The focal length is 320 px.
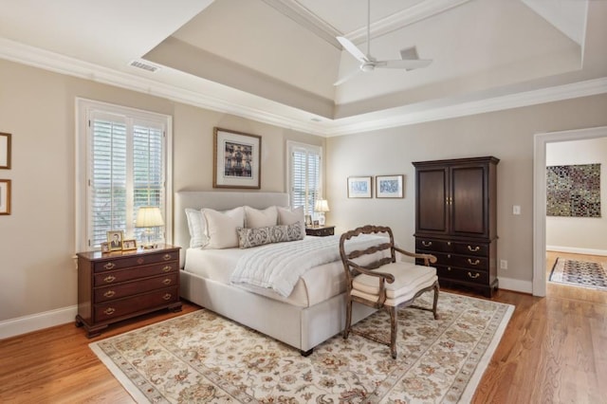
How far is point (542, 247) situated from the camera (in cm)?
444

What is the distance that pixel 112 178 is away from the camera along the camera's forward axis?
372cm

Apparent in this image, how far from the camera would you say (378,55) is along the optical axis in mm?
4672

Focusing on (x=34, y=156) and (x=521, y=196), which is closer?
(x=34, y=156)

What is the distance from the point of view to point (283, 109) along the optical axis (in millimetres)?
5227

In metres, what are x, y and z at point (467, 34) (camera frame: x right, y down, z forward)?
(2.06, -2.11, 4.00)

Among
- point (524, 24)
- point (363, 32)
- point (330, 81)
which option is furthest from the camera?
point (330, 81)

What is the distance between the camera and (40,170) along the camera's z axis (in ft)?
10.8

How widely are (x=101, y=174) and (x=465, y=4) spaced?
468cm

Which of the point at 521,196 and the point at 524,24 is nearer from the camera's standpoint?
the point at 524,24

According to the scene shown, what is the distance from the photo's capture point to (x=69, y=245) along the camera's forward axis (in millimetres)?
3480

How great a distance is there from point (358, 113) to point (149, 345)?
457 centimetres

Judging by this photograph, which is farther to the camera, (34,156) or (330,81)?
(330,81)

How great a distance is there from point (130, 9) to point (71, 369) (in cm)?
292

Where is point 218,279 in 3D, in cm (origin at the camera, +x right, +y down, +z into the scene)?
(-97, 88, 363)

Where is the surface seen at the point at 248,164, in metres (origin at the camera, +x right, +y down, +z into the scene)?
(-0.92, -0.62, 5.30)

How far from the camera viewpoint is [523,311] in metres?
3.86

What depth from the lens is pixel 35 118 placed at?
128 inches

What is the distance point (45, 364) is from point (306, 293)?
224 cm

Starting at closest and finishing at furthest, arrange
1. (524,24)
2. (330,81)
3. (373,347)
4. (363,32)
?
(373,347) < (524,24) < (363,32) < (330,81)

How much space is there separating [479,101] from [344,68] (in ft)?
6.92

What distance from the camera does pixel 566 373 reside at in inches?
99.7

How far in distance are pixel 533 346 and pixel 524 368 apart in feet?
1.64
